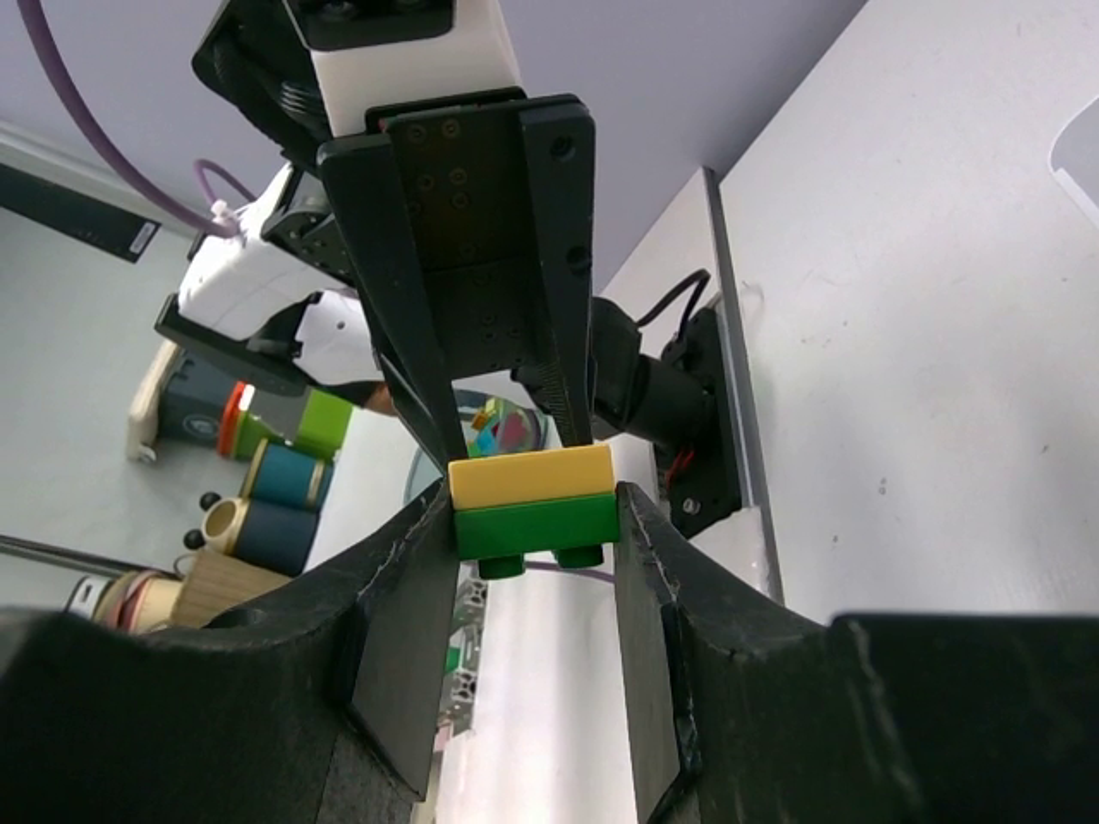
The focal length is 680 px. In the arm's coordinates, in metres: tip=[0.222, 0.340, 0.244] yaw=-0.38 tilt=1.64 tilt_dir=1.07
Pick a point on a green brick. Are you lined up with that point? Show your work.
Green brick: pixel (536, 527)
Where the gripper would land if lowered straight down: right of the image
Error right in the image ≈ 0.007 m (measured parallel to the ground, though from here the point appears left of the landing spot)
Error up in the image ≈ -0.017 m
Image right, in the arm's axes = (cos(yaw), sin(yaw)) = (cos(-0.38), sin(-0.38)) = (0.929, -0.371)
Image up, in the arm's axes = (-sin(yaw), cos(yaw)) = (0.371, 0.929)
Move = error right * image right + error up * image up = 0.007 * (0.929, -0.371) + (-0.017) * (0.371, 0.929) = (0.000, -0.018) m
Target = tip + move = (0.222, 0.340) + (0.000, -0.018) = (0.222, 0.322) m
Length of the move = sqrt(0.000^2 + (-0.018)^2) = 0.018 m
Lined up (within 0.02 m)? 0.018 < 0.02, so yes
